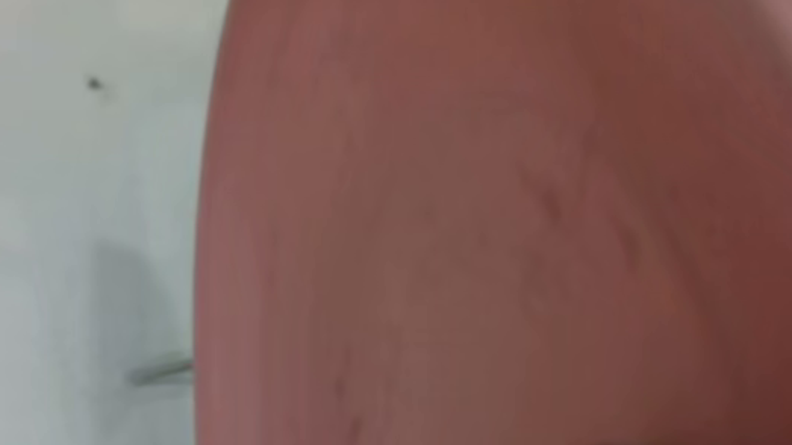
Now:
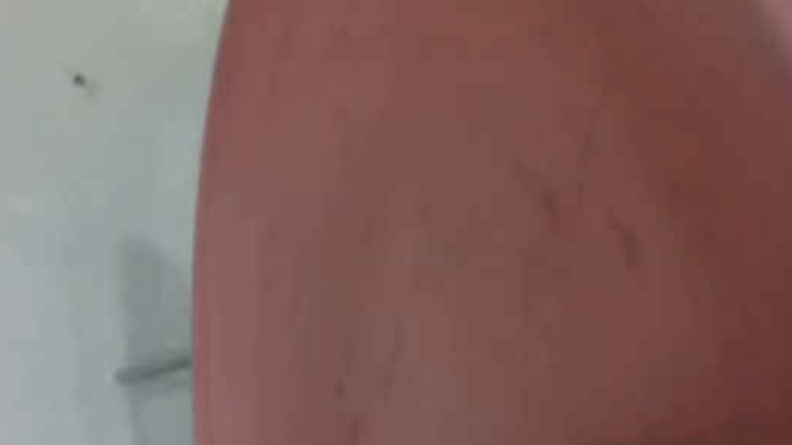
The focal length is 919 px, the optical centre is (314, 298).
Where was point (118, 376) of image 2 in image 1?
[127, 376]
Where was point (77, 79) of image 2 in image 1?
[93, 82]
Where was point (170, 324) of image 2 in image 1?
[178, 326]
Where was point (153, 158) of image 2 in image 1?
[163, 162]
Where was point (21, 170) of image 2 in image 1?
[34, 171]
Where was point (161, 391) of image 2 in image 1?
[168, 392]
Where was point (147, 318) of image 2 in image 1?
[156, 320]
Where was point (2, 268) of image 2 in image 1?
[14, 268]
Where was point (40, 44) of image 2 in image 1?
[53, 48]
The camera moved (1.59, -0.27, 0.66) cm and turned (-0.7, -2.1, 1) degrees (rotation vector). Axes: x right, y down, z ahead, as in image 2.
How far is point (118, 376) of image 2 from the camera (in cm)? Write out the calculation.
Same point in image 1: (127, 376)
Lens distortion: small
With the camera's turn undone = (127, 376) rotated by (0.7, 2.1, -1) degrees = (163, 367)
Parallax in x = 163 - 118 = 45 px
Pixels from centre = 163 - 314 = -151 px
Depth = (focal length * move right - pixels from centre * move ahead) / parallax = (919 * 1.59 - (-151) * 0.66) / 45 = (1461.21 - (-99.66)) / 45 = 1560.87 / 45 = 34.7 cm
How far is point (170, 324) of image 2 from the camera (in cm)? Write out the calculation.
Same point in image 1: (178, 326)
Lens distortion: small
With the camera's turn undone = (178, 326) rotated by (0.7, 2.1, -1) degrees = (213, 317)
Parallax in x = 213 - 170 = 43 px
Pixels from centre = 213 - 314 = -101 px
Depth = (focal length * move right - pixels from centre * move ahead) / parallax = (919 * 1.59 - (-101) * 0.66) / 43 = (1461.21 - (-66.66)) / 43 = 1527.87 / 43 = 35.5 cm
